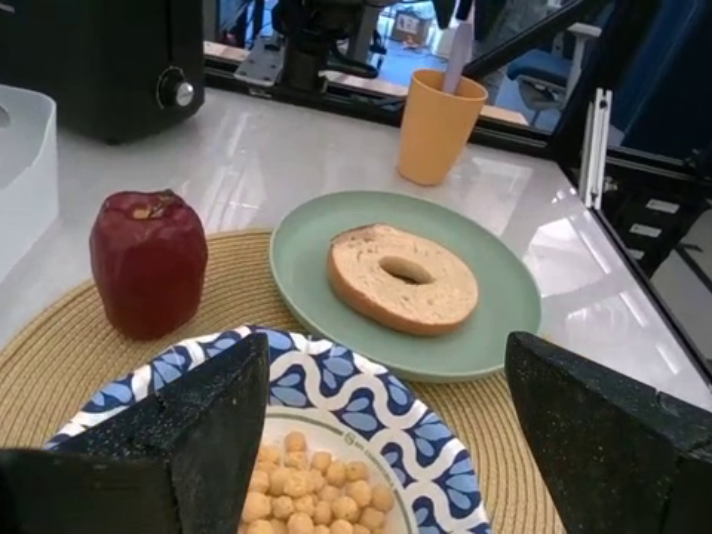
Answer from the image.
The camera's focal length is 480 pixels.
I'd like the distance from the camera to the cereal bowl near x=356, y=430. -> 0.243 meters
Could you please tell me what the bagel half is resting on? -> A green plate
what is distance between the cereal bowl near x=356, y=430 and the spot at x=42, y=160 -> 0.268 meters
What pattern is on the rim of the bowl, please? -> Blue leaf shapes with white wavy lines
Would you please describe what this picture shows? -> A gripper is held over a table set with a patterned bowl of round cereal pieces, a bagel half on a green plate, a red apple and an orange cup, with a black appliance and a white container off to the left.
